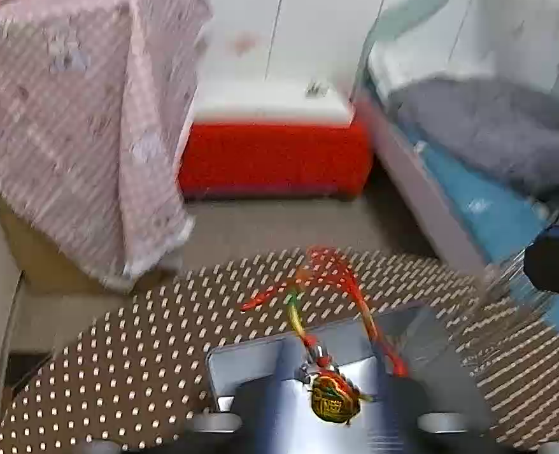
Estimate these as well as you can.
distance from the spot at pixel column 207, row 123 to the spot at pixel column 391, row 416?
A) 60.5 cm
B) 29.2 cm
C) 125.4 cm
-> C
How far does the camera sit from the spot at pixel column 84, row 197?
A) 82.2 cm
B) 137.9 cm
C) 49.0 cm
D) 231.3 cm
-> A
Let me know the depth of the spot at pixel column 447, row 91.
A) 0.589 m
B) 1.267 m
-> B
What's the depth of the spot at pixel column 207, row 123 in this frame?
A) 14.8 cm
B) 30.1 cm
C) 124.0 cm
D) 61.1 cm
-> C
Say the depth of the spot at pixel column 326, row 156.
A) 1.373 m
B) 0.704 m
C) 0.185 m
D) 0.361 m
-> A
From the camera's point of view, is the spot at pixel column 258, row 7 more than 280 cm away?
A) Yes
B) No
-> B
